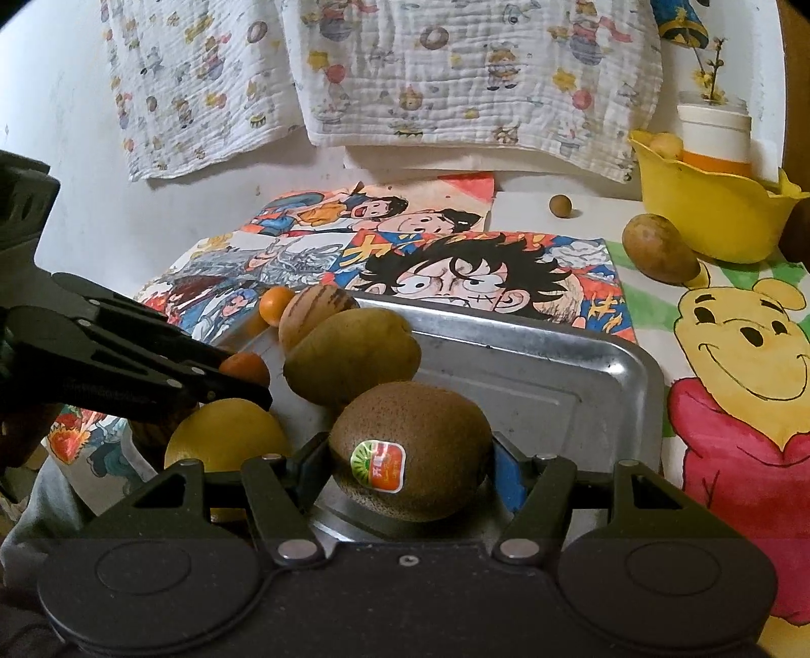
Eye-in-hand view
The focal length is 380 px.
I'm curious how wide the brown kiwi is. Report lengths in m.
roughly 0.056 metres
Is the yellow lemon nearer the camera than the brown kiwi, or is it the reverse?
the brown kiwi
